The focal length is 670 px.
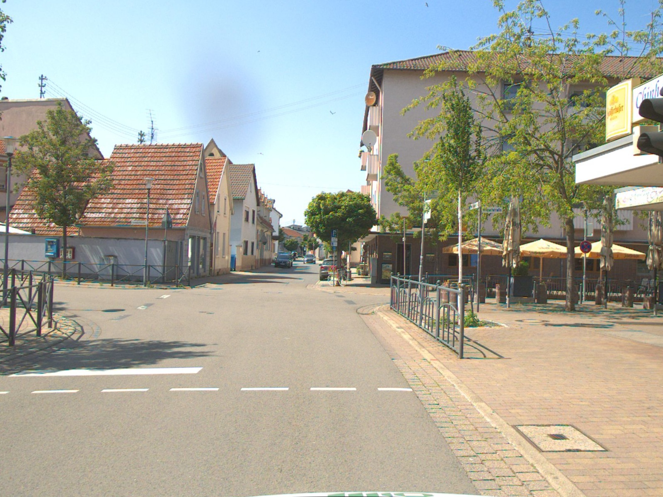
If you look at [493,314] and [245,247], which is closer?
[493,314]

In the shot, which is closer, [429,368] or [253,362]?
[429,368]

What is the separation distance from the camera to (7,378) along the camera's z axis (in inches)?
329

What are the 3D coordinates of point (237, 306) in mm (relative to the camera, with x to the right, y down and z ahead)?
(-2800, 1657, 20064)

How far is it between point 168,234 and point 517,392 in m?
31.6

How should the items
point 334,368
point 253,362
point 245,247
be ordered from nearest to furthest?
point 334,368 → point 253,362 → point 245,247

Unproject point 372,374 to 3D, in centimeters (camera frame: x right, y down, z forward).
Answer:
(51, 150, 836)

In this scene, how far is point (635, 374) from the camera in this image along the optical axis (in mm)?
8124

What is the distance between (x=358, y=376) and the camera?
825 cm

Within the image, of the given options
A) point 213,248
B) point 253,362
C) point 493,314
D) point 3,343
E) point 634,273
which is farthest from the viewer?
point 213,248

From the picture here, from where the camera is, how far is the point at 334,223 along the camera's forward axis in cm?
3640

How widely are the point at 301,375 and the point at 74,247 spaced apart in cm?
2826

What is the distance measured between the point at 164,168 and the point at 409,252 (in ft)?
49.9

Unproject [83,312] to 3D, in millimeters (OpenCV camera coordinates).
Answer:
(-6941, 1696, 18881)

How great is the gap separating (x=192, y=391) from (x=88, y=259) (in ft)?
92.7

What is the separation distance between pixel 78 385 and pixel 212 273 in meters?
36.4

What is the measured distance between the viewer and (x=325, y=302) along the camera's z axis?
22252 mm

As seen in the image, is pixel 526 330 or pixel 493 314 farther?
pixel 493 314

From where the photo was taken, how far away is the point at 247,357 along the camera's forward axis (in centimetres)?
991

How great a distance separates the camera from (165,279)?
3258 cm

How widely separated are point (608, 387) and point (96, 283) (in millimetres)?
27639

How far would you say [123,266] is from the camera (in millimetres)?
32950

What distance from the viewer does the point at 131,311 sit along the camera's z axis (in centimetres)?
1894
